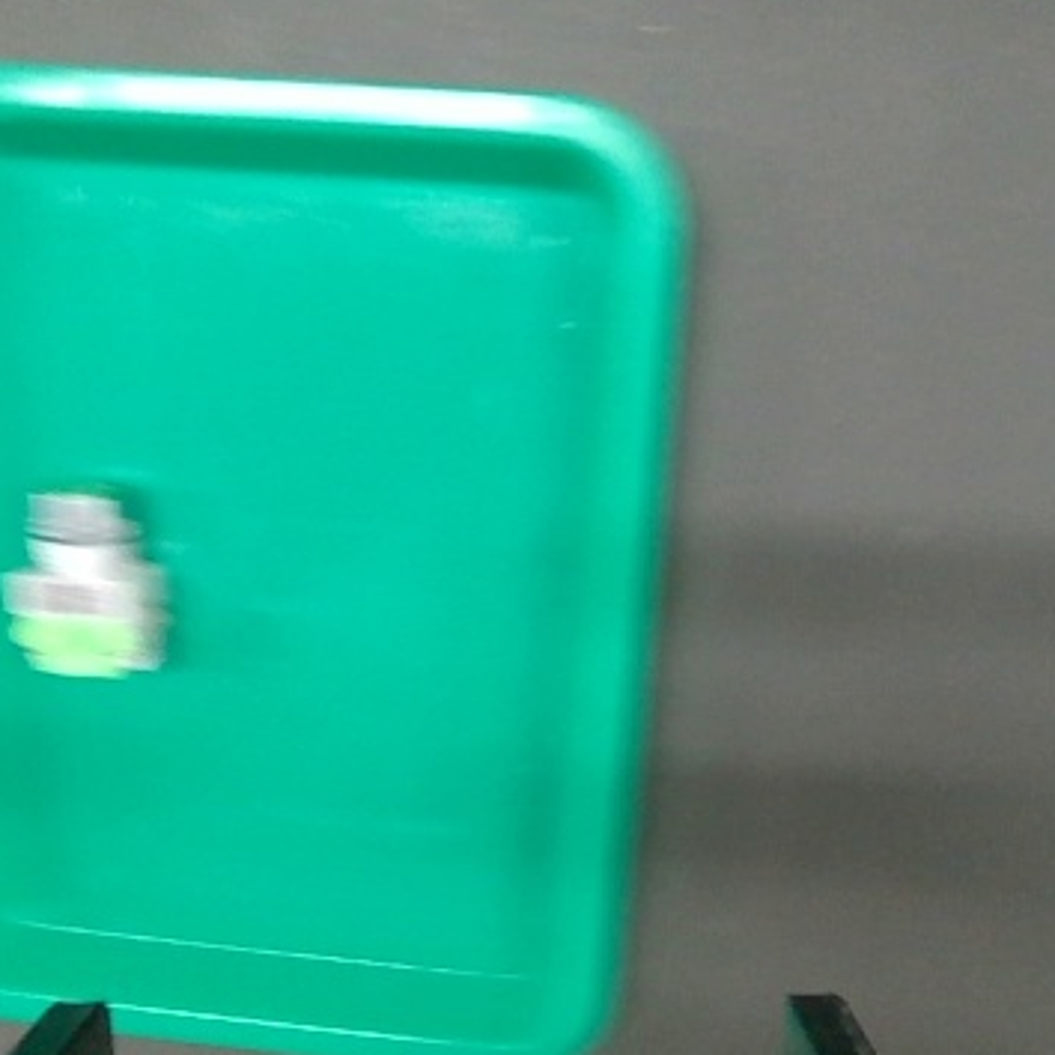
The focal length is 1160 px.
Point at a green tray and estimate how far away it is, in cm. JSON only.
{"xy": [344, 335], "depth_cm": 37.5}
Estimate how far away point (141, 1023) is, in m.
0.434
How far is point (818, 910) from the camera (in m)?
0.424
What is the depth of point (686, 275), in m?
0.362
